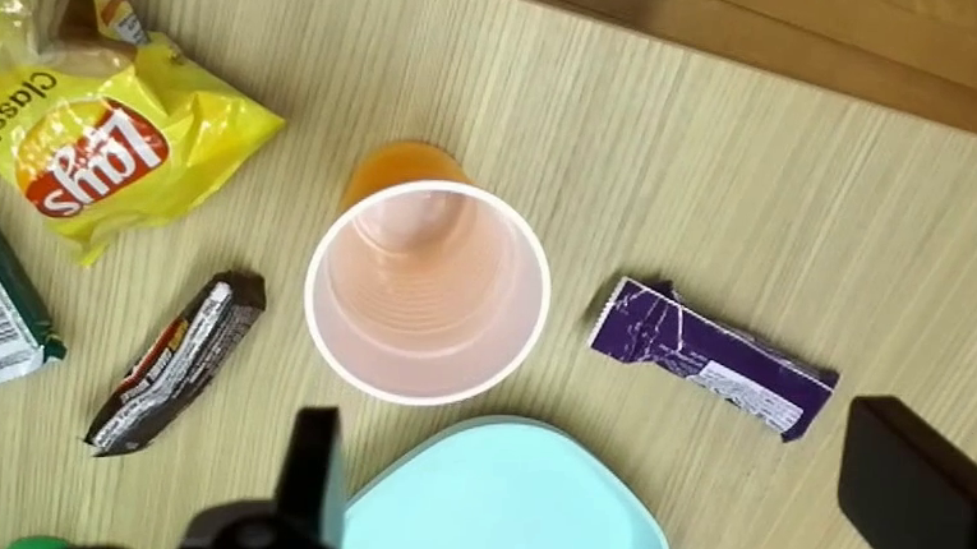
Q1. Distance of the orange cup seen at (428, 294) relative to the dark brown wrapped bar seen at (179, 364)? Round it.
A1. 5 inches

Q2. Between the light turquoise dish seen at (506, 524) and the purple-wrapped bar seen at (710, 356), what's the distance? Round it.
A2. 6 inches

Q3. The orange cup or the yellow chip bag, which one's closer?
A3. the yellow chip bag

